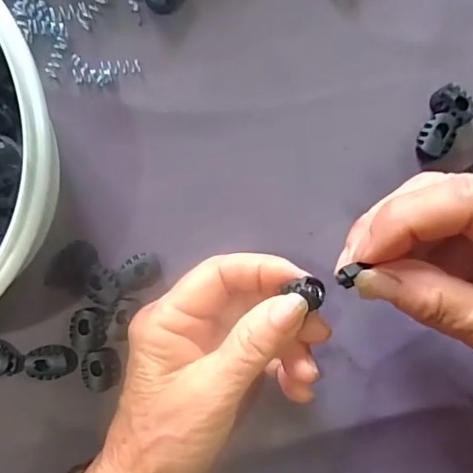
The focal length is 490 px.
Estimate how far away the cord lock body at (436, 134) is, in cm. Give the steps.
Endpoints: (452, 114), (421, 160)
Physical size ≈ 2.9 cm
Apparent size = sqrt((452 - 421)^2 + (160 - 114)^2) = 55 px
Distance from the camera = focal length * physical size / apparent size = 490 * 2.9 / 55 = 25.8 cm
